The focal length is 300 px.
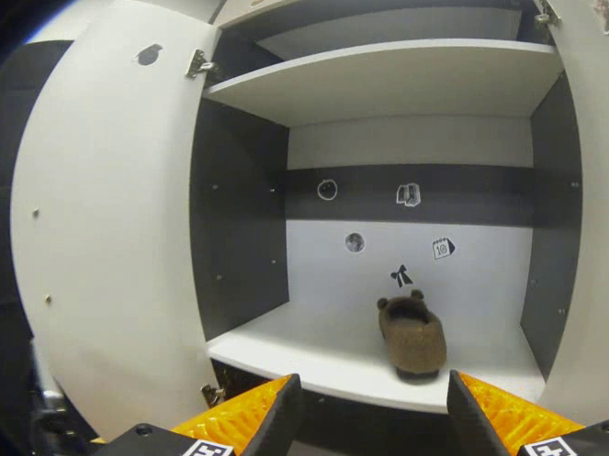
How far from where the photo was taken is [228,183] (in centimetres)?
48.3

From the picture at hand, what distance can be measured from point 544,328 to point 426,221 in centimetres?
30.3

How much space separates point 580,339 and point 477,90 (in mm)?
399

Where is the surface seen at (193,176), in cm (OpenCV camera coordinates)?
(-16.6, -8.7, 40.7)

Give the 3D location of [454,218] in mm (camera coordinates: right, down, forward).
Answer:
(269, -24, 483)

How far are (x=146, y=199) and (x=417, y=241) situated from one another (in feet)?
1.51

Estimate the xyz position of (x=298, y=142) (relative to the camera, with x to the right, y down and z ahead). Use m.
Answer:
(-0.020, -0.218, 0.641)

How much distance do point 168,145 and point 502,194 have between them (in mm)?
543

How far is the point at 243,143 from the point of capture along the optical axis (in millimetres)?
511

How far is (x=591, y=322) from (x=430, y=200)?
39.7 centimetres

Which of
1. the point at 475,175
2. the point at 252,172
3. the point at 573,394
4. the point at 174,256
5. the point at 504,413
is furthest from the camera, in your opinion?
the point at 252,172

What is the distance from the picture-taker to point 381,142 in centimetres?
54.9

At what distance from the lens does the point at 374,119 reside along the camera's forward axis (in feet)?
1.81

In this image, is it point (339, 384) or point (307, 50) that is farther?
point (307, 50)

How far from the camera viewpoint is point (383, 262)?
1.818 ft

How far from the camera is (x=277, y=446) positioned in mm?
88

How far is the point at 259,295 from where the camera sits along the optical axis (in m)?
0.56

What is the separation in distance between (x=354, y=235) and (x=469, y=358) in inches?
13.66

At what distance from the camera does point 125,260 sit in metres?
0.30

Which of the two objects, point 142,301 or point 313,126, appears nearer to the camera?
point 142,301

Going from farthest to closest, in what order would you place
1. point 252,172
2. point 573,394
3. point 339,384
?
1. point 252,172
2. point 339,384
3. point 573,394

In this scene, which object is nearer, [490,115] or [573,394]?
[573,394]

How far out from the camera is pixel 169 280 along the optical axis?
36.3 centimetres
